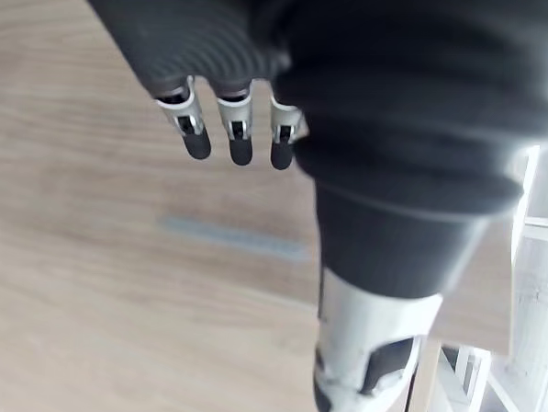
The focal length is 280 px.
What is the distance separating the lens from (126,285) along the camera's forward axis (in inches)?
14.25

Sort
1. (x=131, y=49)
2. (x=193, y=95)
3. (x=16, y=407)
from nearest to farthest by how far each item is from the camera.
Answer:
(x=131, y=49) < (x=193, y=95) < (x=16, y=407)

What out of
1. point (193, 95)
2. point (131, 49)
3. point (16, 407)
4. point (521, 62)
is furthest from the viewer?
point (16, 407)

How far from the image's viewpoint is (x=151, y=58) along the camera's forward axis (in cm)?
7.4

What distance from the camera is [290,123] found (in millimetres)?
167

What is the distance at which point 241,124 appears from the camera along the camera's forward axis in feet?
0.55

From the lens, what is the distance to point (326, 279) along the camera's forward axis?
0.256 ft

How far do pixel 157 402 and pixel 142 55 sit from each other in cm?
43.1

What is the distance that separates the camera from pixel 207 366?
0.33 meters

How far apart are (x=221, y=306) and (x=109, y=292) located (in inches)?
6.66

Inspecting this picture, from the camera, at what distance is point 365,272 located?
0.07 meters

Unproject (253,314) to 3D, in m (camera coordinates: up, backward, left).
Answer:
(-0.125, -0.313, 0.024)

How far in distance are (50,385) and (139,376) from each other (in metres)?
0.18

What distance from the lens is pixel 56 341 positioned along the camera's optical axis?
16.18 inches

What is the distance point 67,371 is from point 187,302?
255 mm

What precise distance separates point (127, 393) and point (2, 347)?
0.902 ft

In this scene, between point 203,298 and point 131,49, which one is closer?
point 131,49

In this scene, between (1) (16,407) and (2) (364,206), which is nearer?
(2) (364,206)

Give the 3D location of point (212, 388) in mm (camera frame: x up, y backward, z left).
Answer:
(-226, -333, 77)

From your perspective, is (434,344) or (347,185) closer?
(347,185)

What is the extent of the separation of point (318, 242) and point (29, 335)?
1.604ft

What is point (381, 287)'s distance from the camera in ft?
0.22

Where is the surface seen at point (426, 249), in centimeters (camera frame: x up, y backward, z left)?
(-1.0, -6.1, -3.4)
